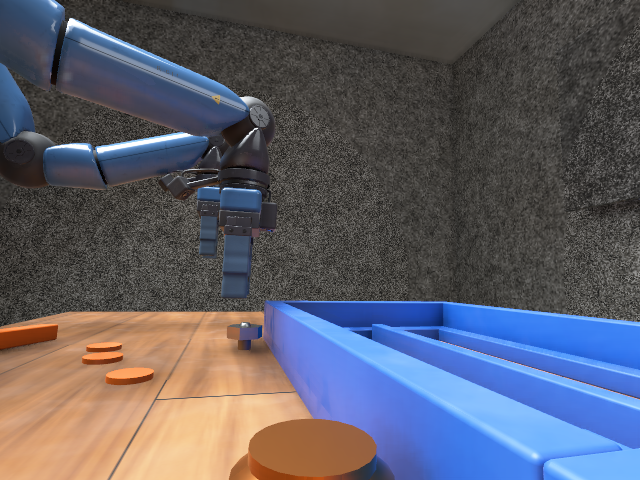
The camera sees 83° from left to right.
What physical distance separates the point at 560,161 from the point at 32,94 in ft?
10.24

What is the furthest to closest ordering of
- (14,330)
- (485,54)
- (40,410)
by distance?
(485,54), (14,330), (40,410)

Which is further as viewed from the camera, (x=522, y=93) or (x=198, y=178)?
(x=522, y=93)

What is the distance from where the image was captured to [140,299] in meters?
2.25

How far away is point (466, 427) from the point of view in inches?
3.33

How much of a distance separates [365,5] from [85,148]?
2354 mm

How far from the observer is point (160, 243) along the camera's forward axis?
231.4 centimetres

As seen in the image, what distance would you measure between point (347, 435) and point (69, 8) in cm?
314.2

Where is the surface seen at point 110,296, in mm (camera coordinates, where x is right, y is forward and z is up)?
(-1280, 2212, -345)

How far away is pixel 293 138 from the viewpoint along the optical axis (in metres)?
2.61

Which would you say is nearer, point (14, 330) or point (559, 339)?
point (559, 339)

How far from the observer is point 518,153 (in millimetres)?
2280

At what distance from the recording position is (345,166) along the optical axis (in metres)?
2.69

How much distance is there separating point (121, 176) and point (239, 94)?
6.859 ft

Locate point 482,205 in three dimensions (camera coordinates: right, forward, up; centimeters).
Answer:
(115.8, 258.1, 24.6)

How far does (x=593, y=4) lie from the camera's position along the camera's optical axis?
6.052ft

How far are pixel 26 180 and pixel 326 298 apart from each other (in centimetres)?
207.7

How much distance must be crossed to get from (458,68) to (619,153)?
67.93 inches

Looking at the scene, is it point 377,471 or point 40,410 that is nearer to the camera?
point 377,471

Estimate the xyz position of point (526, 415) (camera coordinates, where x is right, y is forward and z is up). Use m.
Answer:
(0.049, 0.086, -0.042)

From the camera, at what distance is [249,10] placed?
2.46 m

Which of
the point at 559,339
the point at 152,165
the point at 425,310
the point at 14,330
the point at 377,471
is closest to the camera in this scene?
the point at 377,471

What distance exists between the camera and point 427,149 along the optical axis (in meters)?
2.88
